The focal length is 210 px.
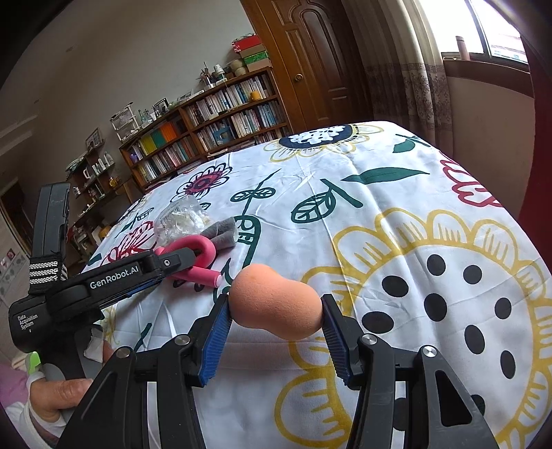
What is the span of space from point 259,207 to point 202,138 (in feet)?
5.810

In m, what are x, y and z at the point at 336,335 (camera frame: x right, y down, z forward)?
(0.024, 0.038, 0.080)

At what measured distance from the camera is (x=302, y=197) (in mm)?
244

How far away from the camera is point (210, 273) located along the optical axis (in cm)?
18.1

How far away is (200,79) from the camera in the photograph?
137.2 cm

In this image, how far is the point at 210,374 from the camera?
6.7cm

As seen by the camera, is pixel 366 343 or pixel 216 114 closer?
pixel 366 343

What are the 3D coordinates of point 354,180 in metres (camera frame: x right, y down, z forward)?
(0.092, -0.076, 0.236)

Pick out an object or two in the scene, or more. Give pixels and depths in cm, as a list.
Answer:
- grey cloth [224, 235]: 21.1 cm
- wooden door [310, 62]: 133.0 cm
- pink roller [204, 249]: 19.6 cm
- floral tablecloth [414, 214]: 16.7 cm
- peach egg-shaped makeup sponge [276, 296]: 10.5 cm

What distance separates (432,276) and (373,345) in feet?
0.306

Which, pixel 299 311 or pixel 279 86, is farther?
pixel 279 86

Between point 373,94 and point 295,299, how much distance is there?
191.9 cm

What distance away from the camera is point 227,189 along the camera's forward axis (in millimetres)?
335

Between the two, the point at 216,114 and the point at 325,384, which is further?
the point at 216,114

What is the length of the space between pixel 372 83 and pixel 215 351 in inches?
76.48

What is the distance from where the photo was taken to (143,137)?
158.7 centimetres

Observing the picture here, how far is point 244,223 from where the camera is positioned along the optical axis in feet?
0.799

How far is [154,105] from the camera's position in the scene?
4.709 ft
